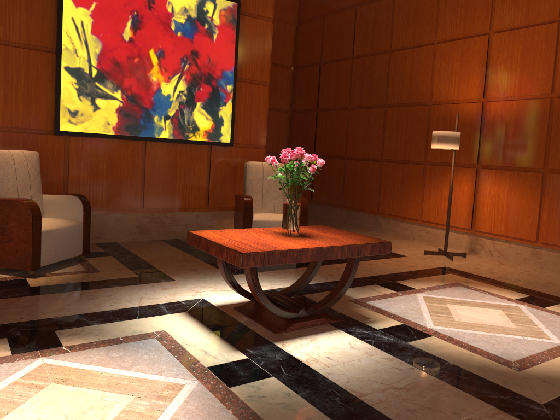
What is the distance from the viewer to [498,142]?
224 inches

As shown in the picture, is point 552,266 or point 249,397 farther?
point 552,266

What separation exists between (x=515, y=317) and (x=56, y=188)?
14.1ft

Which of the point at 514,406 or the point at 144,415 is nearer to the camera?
the point at 144,415

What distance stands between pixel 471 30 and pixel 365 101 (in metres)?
1.94

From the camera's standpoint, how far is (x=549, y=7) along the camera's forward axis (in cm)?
521

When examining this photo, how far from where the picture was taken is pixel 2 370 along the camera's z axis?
224 centimetres

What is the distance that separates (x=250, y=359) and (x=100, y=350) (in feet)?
2.56

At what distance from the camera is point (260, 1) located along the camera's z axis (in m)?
6.01

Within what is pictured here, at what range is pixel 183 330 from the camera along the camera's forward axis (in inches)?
113

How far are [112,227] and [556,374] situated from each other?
4308 mm

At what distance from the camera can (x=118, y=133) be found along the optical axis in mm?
5128

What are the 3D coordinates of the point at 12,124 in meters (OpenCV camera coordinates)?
(-2.55, -0.63, 4.62)

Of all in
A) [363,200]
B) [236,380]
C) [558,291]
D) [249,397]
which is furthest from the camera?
[363,200]

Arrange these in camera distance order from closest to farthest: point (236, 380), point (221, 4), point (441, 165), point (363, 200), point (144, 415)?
point (144, 415) → point (236, 380) → point (221, 4) → point (441, 165) → point (363, 200)

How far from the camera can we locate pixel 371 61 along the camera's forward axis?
7.39 metres

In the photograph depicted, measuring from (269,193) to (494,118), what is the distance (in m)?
2.80

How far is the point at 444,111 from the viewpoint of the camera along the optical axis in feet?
20.6

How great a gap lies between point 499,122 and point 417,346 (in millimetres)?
3750

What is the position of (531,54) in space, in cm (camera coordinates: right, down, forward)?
(278, -151, 537)

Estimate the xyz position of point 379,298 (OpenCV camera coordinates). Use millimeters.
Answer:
(780, 842, 3787)

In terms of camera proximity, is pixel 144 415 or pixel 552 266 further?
pixel 552 266

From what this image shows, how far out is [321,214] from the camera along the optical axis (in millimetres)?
8419
